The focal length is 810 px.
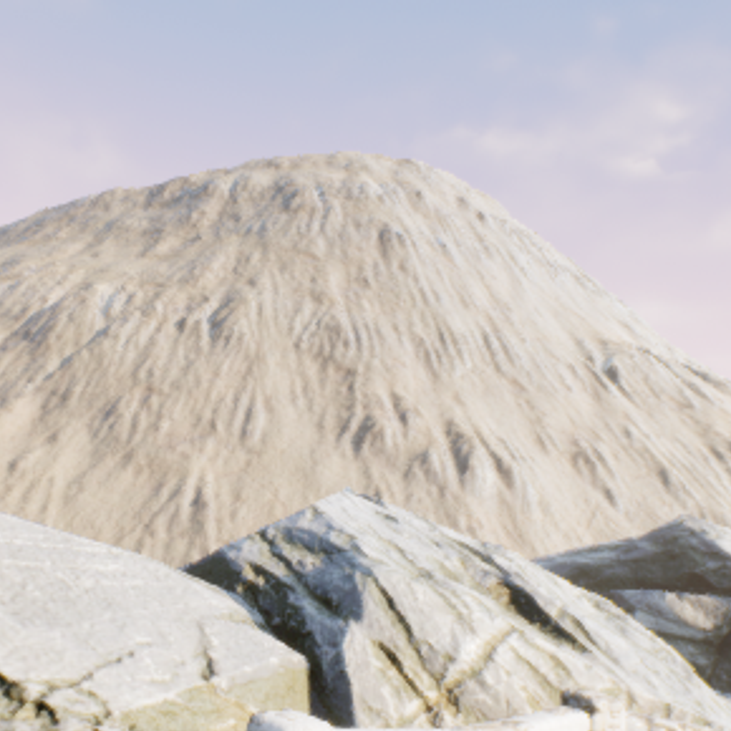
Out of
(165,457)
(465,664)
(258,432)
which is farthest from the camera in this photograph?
(258,432)

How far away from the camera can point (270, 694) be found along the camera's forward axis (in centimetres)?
1191

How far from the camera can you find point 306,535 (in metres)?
16.1

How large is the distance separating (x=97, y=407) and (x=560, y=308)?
4534cm

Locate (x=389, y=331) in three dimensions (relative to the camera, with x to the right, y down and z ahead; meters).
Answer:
(1.38, -2.45, 60.89)

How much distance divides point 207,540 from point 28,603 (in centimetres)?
2935

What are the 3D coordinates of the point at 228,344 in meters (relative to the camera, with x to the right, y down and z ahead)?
(-9.90, -1.44, 55.86)

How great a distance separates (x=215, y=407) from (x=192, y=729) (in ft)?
132

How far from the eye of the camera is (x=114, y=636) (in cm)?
1070

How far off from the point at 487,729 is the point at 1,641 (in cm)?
624

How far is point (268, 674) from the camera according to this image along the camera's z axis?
12009 millimetres

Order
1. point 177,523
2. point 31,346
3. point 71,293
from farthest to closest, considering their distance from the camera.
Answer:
point 71,293, point 31,346, point 177,523

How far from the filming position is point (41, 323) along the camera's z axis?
57.4 m

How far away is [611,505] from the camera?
49.7m

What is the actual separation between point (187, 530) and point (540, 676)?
1122 inches

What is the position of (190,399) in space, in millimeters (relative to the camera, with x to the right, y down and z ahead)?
(-11298, 2217, 50023)

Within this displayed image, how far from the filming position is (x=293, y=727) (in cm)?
787

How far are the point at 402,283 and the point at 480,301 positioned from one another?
692cm

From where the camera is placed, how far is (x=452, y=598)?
14295 millimetres

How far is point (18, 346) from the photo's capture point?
55.1 metres

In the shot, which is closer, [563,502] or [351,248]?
[563,502]

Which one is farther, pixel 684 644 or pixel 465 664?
pixel 684 644

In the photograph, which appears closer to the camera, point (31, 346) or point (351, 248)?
point (31, 346)
